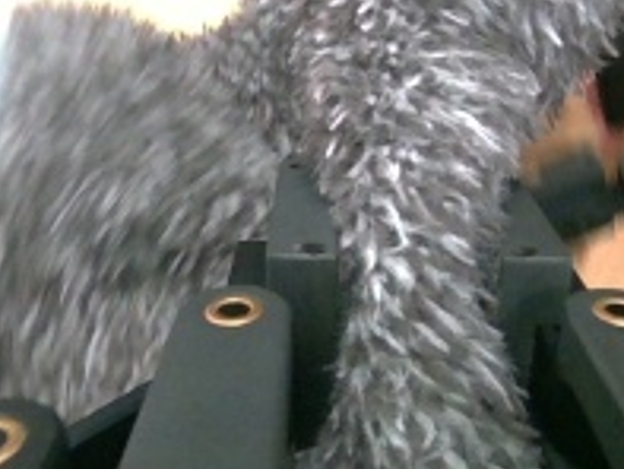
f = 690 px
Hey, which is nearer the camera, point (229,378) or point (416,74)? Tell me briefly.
Closer: point (229,378)
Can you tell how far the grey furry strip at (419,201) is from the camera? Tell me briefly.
Close to 8.5 cm.
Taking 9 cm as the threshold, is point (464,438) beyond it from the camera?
No
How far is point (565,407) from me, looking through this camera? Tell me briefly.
It's roughly 7.5 cm from the lens.
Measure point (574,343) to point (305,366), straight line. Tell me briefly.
approx 3.2 cm
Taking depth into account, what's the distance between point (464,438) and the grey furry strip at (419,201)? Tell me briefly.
I get 2.9 cm.
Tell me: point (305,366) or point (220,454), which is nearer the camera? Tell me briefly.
The closer one is point (220,454).
